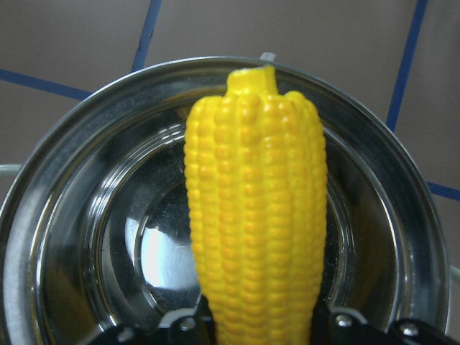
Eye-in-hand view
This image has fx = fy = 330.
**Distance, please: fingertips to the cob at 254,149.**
~8.1 centimetres

